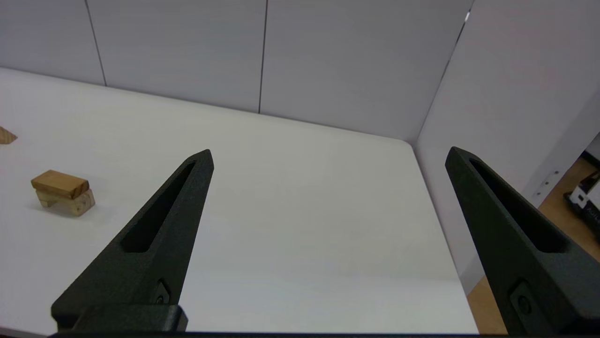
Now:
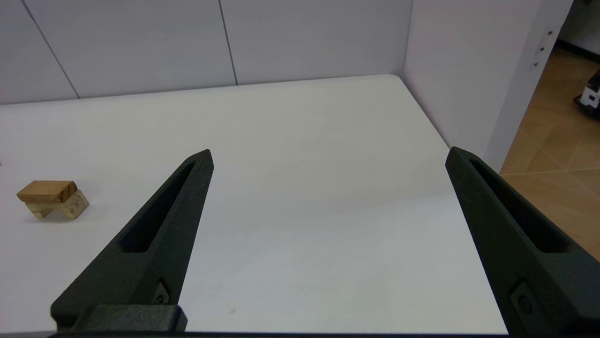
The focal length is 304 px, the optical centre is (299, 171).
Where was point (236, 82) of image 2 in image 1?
[258, 111]
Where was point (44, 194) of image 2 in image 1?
[58, 187]
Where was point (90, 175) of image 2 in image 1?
[102, 172]
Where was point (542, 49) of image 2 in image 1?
[546, 182]
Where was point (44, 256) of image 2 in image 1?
[41, 249]
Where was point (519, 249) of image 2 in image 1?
on the gripper
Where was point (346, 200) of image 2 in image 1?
[338, 264]
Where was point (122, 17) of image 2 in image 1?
[170, 26]
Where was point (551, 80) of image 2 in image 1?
hidden
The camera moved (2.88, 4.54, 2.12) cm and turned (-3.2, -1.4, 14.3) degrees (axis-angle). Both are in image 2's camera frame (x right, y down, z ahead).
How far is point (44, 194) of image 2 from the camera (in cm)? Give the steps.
Match in image 1: (58, 187)
Lens distortion: small
With the camera's turn undone = (58, 187) rotated by (3.2, 1.4, -14.3) degrees = (80, 227)
Shift in x = 80 - 44 = 36 px
Pixels from centre = 80 - 299 = -219 px
Depth = (focal length * move right - pixels from centre * move ahead) / shift = (304 * 2.88 - (-219) * 2.12) / 36 = (875.52 - (-464.28)) / 36 = 1339.8 / 36 = 37.2 cm
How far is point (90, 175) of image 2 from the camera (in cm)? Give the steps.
Match in image 1: (102, 172)
Lens distortion: small
With the camera's turn undone = (102, 172) rotated by (3.2, 1.4, -14.3) degrees = (117, 202)
Shift in x = 117 - 90 = 27 px
Pixels from centre = 117 - 299 = -182 px
Depth = (focal length * move right - pixels from centre * move ahead) / shift = (304 * 2.88 - (-182) * 2.12) / 27 = (875.52 - (-385.84)) / 27 = 1261.36 / 27 = 46.7 cm
